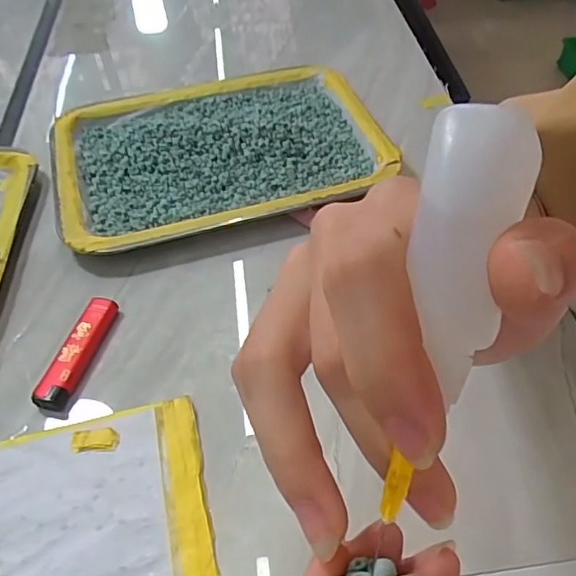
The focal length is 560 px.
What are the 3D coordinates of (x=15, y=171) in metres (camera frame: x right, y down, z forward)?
(-0.221, -0.095, 0.458)

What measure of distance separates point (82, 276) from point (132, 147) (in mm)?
123

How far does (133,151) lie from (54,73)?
22.4cm

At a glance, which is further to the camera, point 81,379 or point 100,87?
point 100,87

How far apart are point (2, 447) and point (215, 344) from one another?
0.131 meters

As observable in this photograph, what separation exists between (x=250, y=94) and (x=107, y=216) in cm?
18.9

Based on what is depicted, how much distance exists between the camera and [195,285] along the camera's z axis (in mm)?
388

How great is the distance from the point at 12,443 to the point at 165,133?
0.263 meters

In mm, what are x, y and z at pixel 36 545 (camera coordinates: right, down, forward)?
(-123, 126, 271)

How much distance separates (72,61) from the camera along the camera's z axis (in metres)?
0.605

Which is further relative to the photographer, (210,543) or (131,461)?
(131,461)

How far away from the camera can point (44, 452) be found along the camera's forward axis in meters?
0.304

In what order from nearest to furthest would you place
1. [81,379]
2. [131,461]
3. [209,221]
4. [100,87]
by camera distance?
[131,461] → [81,379] → [209,221] → [100,87]

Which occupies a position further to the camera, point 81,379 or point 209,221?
point 209,221

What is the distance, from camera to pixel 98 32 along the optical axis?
0.671 m

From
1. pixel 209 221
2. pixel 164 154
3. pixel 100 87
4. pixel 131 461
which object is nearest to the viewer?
pixel 131 461

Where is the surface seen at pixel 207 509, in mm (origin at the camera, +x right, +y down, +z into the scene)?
(-41, 112, 281)

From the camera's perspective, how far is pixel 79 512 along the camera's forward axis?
281 millimetres

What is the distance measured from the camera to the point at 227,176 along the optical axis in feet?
1.447

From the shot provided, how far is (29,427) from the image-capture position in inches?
12.55

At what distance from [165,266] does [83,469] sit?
15.3 cm

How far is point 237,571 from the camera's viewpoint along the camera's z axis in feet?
0.862

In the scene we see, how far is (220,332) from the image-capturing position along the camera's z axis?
0.358m
